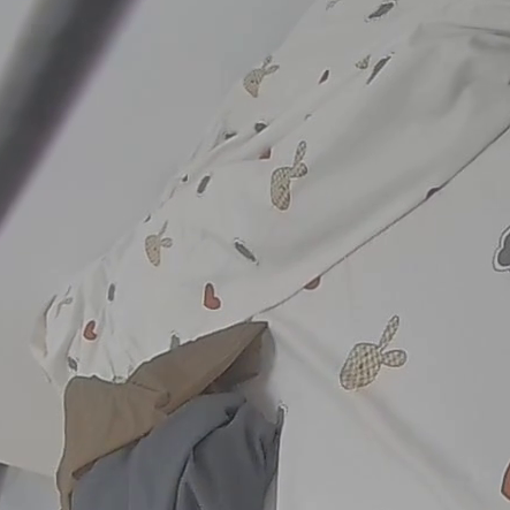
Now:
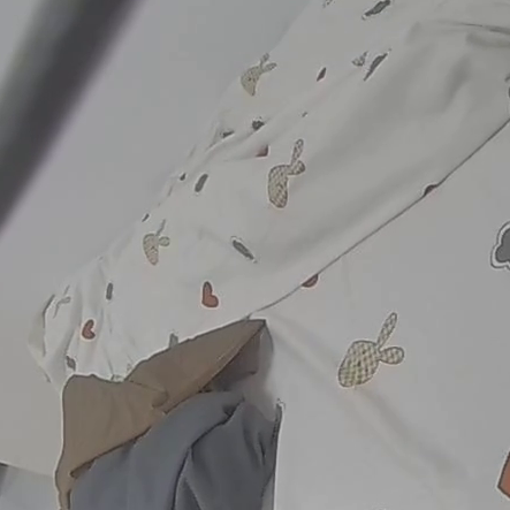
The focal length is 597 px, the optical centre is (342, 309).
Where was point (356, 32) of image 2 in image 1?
[359, 35]
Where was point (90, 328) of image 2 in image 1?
[92, 329]
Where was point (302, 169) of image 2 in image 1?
[304, 172]
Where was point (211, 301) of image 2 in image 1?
[213, 302]
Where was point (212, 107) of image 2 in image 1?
[214, 109]
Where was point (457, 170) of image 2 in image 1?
[460, 174]
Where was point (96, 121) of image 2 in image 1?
[98, 122]
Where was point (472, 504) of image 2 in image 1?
[476, 509]
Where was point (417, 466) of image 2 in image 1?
[419, 469]
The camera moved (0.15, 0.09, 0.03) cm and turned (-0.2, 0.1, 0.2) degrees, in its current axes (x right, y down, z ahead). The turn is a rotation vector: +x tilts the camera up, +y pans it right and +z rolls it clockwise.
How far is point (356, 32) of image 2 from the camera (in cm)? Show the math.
Same point in image 1: (359, 35)
Lens distortion: too large to triangulate
Depth by eye ≈ 76.4 cm
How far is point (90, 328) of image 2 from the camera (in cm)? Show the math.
Same point in image 1: (92, 329)
Lens distortion: too large to triangulate
Depth by eye ≈ 117.8 cm
